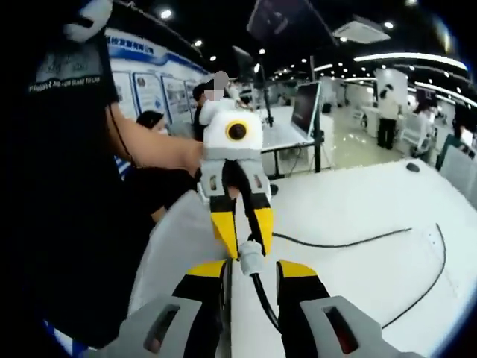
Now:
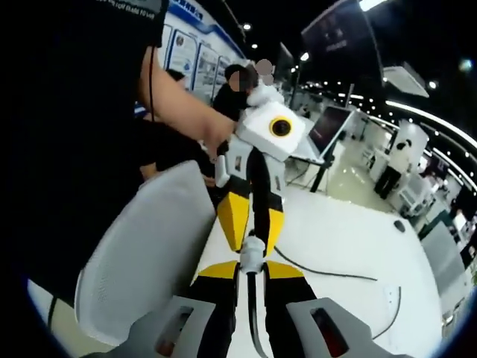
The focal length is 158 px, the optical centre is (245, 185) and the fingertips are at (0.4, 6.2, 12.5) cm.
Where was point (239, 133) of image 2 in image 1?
[205, 155]
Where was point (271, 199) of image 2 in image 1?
[254, 200]
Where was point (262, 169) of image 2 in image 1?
[240, 175]
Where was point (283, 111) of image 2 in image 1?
[233, 116]
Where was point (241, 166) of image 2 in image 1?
[216, 184]
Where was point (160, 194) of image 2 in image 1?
[171, 232]
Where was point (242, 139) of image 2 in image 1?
[209, 158]
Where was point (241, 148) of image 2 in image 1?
[211, 167]
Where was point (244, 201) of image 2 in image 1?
[225, 214]
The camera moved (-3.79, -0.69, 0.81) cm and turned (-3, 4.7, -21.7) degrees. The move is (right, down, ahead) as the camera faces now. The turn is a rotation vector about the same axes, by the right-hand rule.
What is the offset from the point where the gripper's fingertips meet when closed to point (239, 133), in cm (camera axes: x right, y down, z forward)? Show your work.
Match in image 1: (205, 155)
Lens distortion: small
Corrected for the turn = (205, 155) rotated by (3, -4.7, 21.7) degrees = (207, 130)
Disparity in x = 207 - 239 = -32 px
Pixels from centre = 207 - 245 = -38 px
Depth = (focal length * move right - pixels from centre * move ahead) / disparity = (158 * (-3.79) - (-38) * 0.81) / (-32) = (-598.82 - (-30.78)) / (-32) = -568.04 / (-32) = 17.8 cm
Right of the camera: about -0.7 cm
Down from the camera: about -6.1 cm
Offset = (right, down, depth) - fingertips = (-0.7, -6.1, 17.8) - (0.4, 6.2, 12.5) = (-1.1, -12.3, 5.3) cm
Is that point where the fingertips would close? no
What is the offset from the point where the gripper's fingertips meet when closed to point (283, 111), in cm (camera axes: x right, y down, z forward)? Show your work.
Match in image 1: (233, 116)
Lens distortion: too large to triangulate
Depth: about 15.0 cm
Right of the camera: about 4.0 cm
Down from the camera: about -7.8 cm
Offset = (right, down, depth) - fingertips = (4.0, -7.8, 15.0) - (0.4, 6.2, 12.5) = (3.6, -14.0, 2.5) cm
Is that point where the fingertips would close? no
